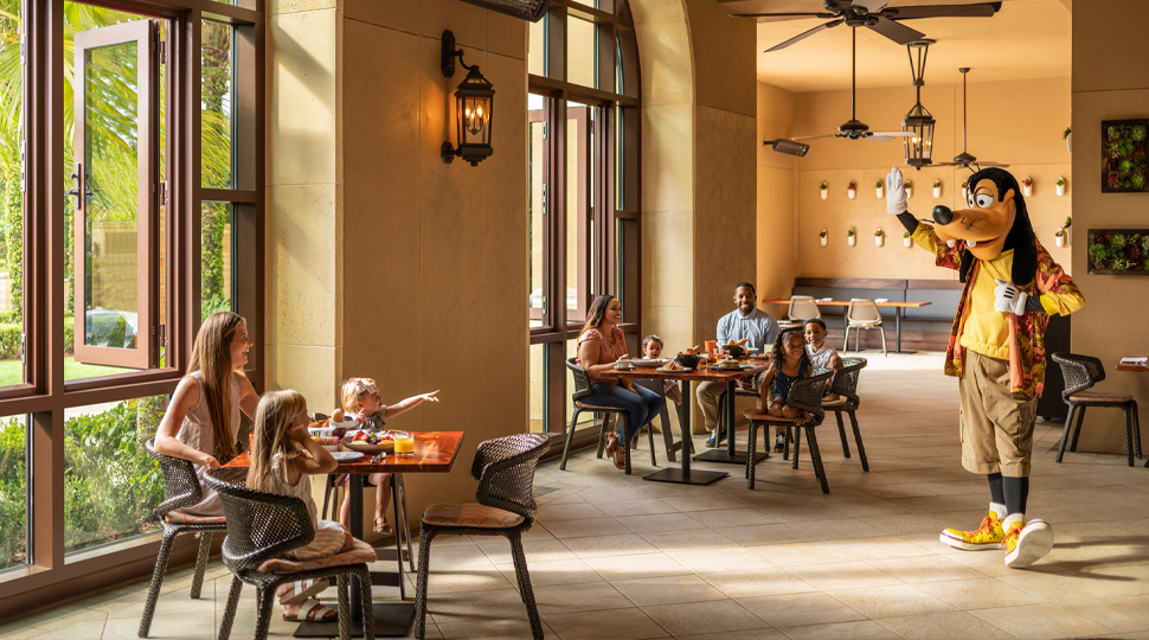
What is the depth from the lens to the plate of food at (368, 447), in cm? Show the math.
Edge pixels: (341, 440), (393, 444)
Actual span across the line of sight ≈ 19.6 cm
Span in pixels = √((393 - 341)² + (444 - 440)²) = 52 px
Focal length ≈ 1050 px
Distance = focal length × actual span / span in pixels = 1050 × 19.6 / 52 = 395.8 cm
